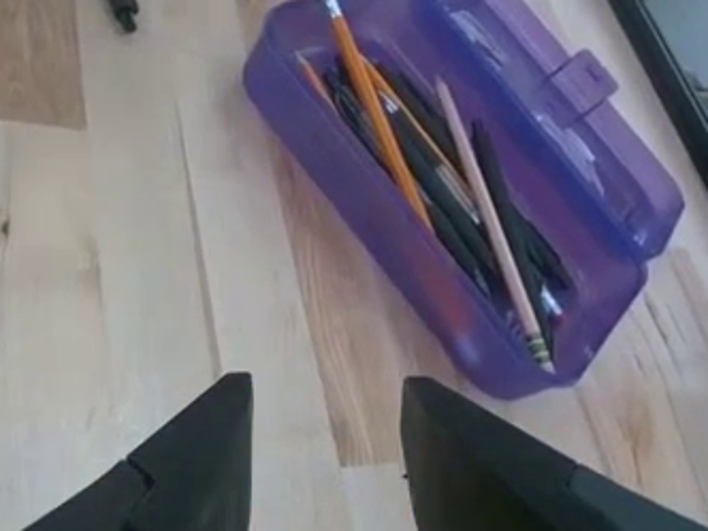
Shifting the orange pencil located at (387, 146) which way, right or left in the camera view, would widen the horizontal gap between it and the pale wooden pencil located at (510, 274)? left
When the wrist drifts right in the image from above the pale wooden pencil located at (510, 274), is it going away from or toward the orange pencil located at (387, 146)? away from
Sweeping a ruler's edge top-to-bottom across the picture, which object does it meet first, the orange pencil located at (387, 146) or the pale wooden pencil located at (510, 274)? the orange pencil
